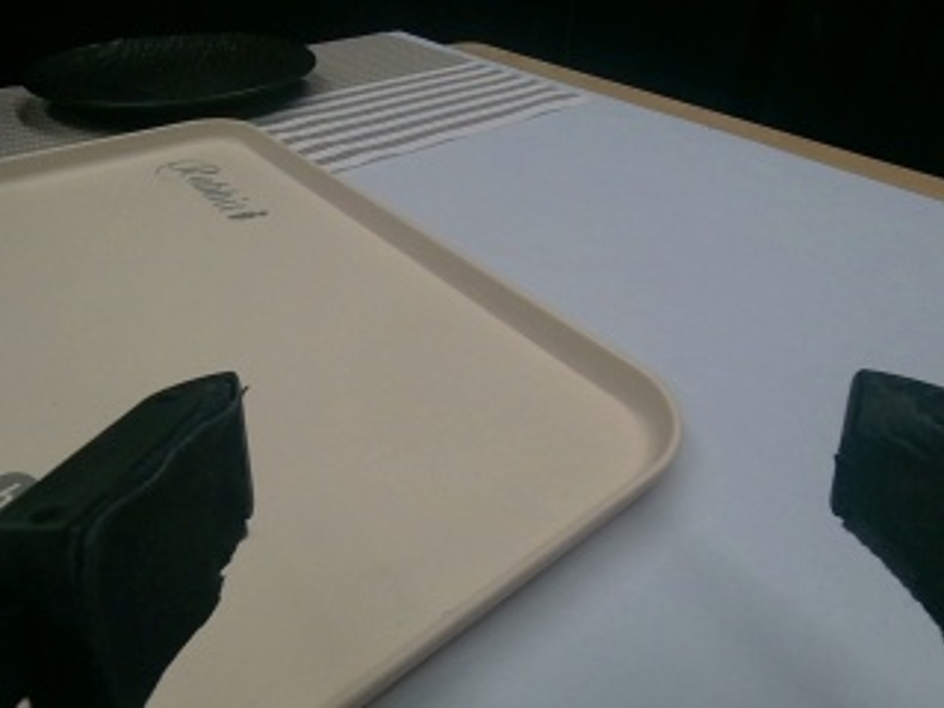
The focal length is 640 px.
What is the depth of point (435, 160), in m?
0.395
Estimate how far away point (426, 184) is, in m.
0.368
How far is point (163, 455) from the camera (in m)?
0.067
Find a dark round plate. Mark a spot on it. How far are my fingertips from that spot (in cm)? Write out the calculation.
Where the fingertips would meet: pixel (533, 403), depth ≈ 11.2 cm
Dark round plate: pixel (172, 72), depth ≈ 50.4 cm
Forward = object depth - fingertip depth = 50.4 - 11.2 = 39.2 cm
Right of the fingertips ≈ -25.4 cm
Down from the fingertips ≈ -23.3 cm
Distance = sqrt(forward^2 + right^2 + down^2) = sqrt(39.2^2 + (-25.4)^2 + (-23.3)^2) = 52.2 cm
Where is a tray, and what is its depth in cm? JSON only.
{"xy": [95, 272], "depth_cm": 28.3}
